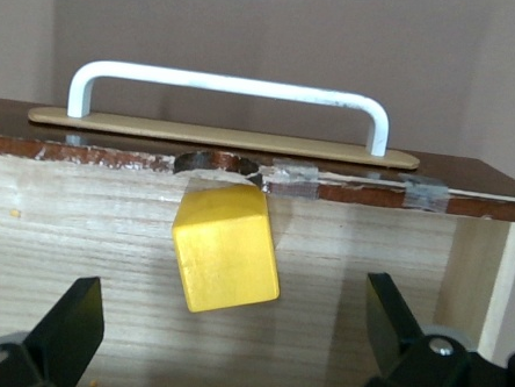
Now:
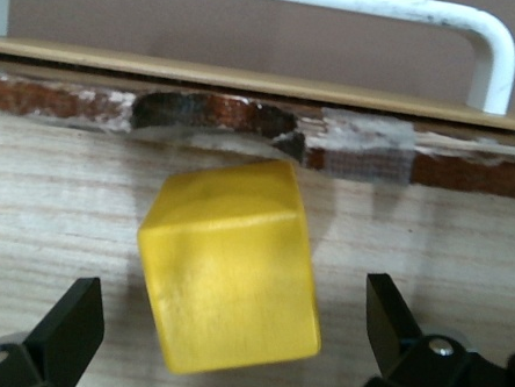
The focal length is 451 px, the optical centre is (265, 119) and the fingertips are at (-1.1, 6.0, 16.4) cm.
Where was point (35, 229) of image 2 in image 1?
[97, 230]
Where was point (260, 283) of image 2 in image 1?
[242, 257]
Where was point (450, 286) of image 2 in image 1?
[369, 262]
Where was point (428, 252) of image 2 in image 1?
[353, 240]
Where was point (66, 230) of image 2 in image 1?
[118, 230]
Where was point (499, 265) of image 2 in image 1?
[400, 247]
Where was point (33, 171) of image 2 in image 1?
[96, 192]
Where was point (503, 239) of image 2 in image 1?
[402, 231]
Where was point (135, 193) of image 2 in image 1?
[163, 205]
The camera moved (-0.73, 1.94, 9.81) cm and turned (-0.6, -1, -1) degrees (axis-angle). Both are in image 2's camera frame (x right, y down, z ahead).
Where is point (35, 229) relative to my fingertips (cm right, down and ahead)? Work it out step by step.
Match in image 1: (97, 230)
Lens distortion: small
Corrected for the turn = (97, 230) rotated by (0.6, 1, 1) degrees = (104, 221)
Disparity in x = 104 - 35 = 69 px
Pixels from centre = 104 - 265 = -161 px
Depth = (focal length * move right - pixels from centre * move ahead) / disparity = (451 * (-0.73) - (-161) * 9.81) / 69 = (-329.23 - (-1579.41)) / 69 = 1250.18 / 69 = 18.1 cm
Right of the camera = (x - centre x) * depth / focal length = (35 - 265) * 18.1 / 451 = -9.2 cm
Down from the camera = (y - centre y) * depth / focal length = (229 - 119) * 18.1 / 451 = 4.4 cm
From the fingertips = (right, down, depth) - fingertips = (-9.2, 4.4, 18.1) - (-1.1, 6.0, 16.4) = (-8.1, -1.6, 1.7) cm
Between the fingers? no
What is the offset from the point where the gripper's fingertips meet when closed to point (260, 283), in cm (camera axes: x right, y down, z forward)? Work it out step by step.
Match in image 1: (242, 257)
Lens distortion: small
Corrected for the turn = (242, 257) rotated by (0.6, 1, 1) degrees = (248, 251)
Disparity in y = 251 - 283 = -32 px
Pixels from centre = 251 - 119 = 132 px
Depth = (focal length * move down - pixels from centre * move ahead) / disparity = (451 * 1.94 - 132 * 9.81) / (-32) = (874.94 - 1294.92) / (-32) = -419.98 / (-32) = 13.1 cm
Right of the camera = (x - centre x) * depth / focal length = (260 - 265) * 13.1 / 451 = -0.1 cm
Down from the camera = (y - centre y) * depth / focal length = (283 - 119) * 13.1 / 451 = 4.8 cm
From the fingertips = (right, down, depth) - fingertips = (-0.1, 4.8, 13.1) - (-1.1, 6.0, 16.4) = (1.0, -1.2, -3.3) cm
Between the fingers? maybe
